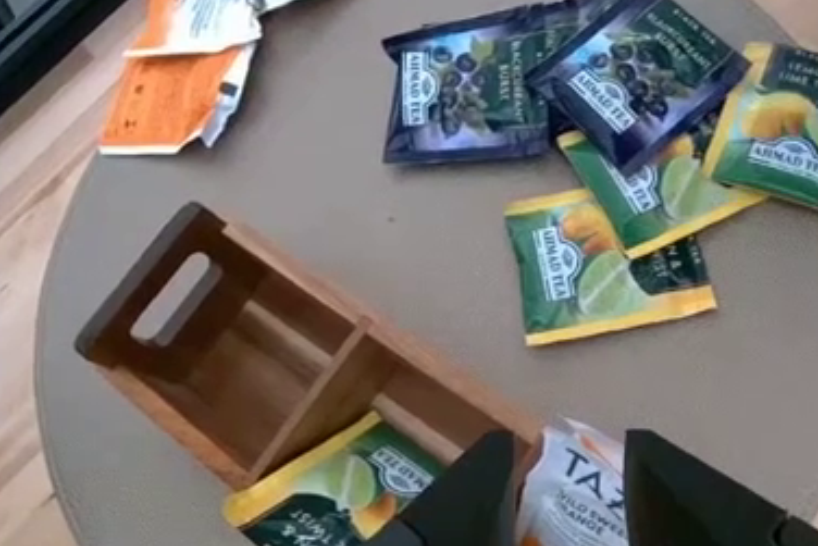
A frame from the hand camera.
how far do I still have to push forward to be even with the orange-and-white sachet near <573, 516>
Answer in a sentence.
I'd say 78 millimetres.
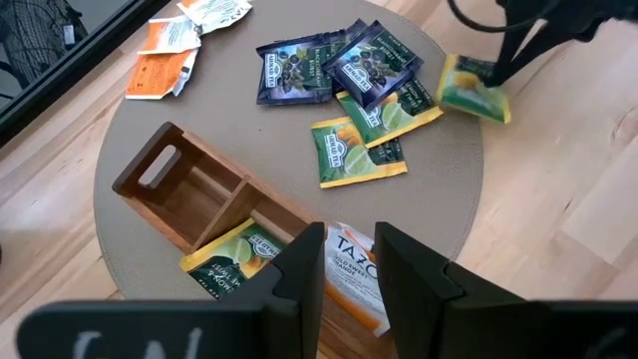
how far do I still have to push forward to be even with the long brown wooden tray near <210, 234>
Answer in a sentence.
I'd say 120 millimetres.
